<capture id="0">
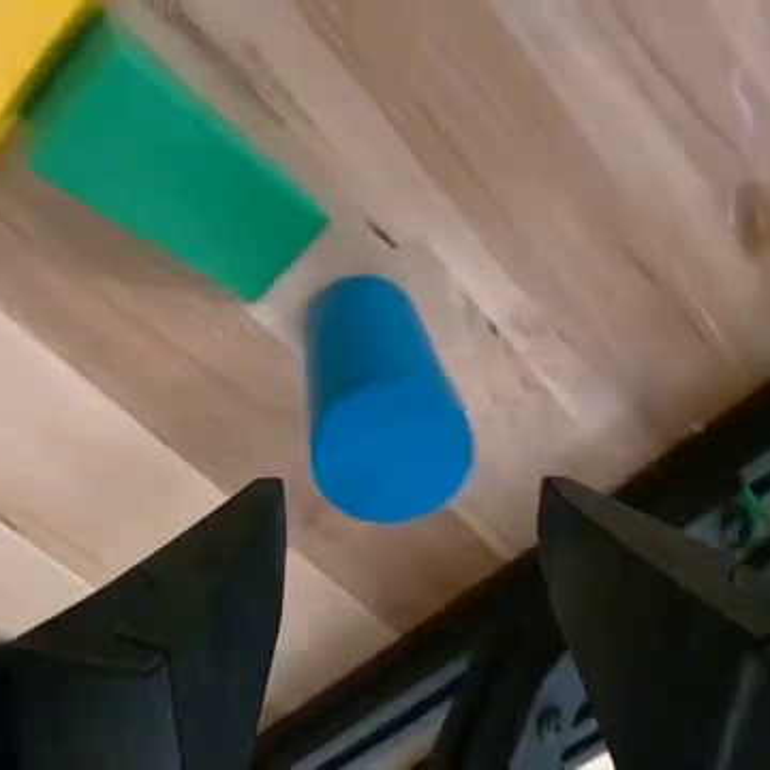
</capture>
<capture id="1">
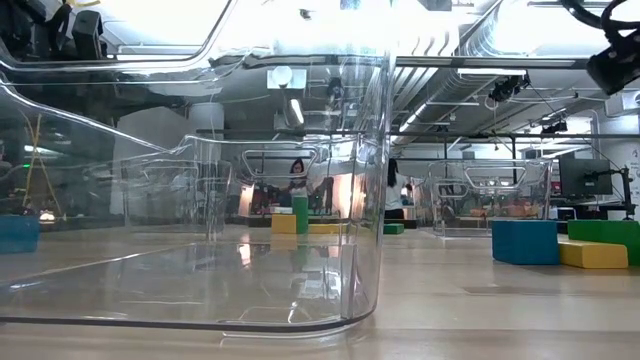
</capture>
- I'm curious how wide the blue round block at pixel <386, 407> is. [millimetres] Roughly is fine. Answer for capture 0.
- The blue round block at pixel <386, 407> is approximately 28 millimetres in width.
